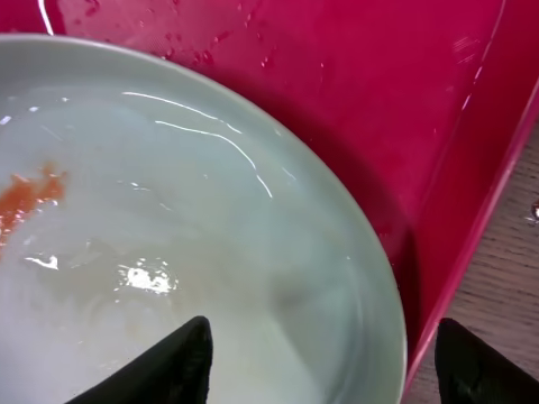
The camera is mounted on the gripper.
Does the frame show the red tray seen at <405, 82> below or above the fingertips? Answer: Above.
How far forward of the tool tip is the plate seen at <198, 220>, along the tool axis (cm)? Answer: Roughly 2.9 cm.
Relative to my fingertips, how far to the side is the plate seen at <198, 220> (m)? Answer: Left: 0.039 m.
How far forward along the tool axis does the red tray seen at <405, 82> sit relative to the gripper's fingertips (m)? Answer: Roughly 0.039 m.
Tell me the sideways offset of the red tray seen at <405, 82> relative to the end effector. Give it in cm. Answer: Right: 2.4 cm.
